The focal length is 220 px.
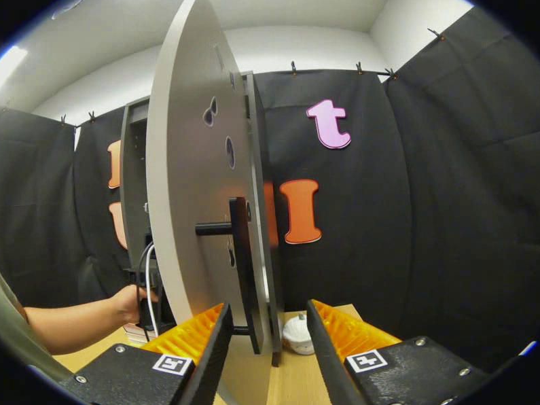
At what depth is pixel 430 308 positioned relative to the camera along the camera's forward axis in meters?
0.69

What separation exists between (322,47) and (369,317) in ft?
5.91

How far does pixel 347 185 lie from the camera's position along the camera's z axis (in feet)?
2.88

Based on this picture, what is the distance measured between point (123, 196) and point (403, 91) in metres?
1.25

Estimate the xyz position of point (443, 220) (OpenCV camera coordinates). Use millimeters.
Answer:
(725, 82, 697)

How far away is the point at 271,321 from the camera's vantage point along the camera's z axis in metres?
0.43

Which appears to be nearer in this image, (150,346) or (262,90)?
(150,346)

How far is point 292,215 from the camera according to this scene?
0.89 m

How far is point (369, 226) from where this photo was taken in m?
0.86

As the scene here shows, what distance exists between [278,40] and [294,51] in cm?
18.4

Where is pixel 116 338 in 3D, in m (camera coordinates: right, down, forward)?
(-0.581, 0.586, 0.508)

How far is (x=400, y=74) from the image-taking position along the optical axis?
2.598 feet

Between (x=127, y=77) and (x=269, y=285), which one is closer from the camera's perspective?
(x=269, y=285)

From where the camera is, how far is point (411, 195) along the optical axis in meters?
0.85

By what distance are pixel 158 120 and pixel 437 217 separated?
1.00 m

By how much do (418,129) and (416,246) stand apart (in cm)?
60.5

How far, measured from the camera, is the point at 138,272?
333 millimetres

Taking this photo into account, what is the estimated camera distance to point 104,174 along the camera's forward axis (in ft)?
2.95

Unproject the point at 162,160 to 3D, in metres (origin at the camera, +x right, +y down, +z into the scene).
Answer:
(-0.059, -0.026, 0.108)

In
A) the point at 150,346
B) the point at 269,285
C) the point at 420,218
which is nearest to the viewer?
the point at 150,346

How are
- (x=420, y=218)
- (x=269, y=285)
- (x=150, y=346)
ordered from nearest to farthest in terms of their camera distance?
(x=150, y=346) → (x=269, y=285) → (x=420, y=218)

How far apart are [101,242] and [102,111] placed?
985mm
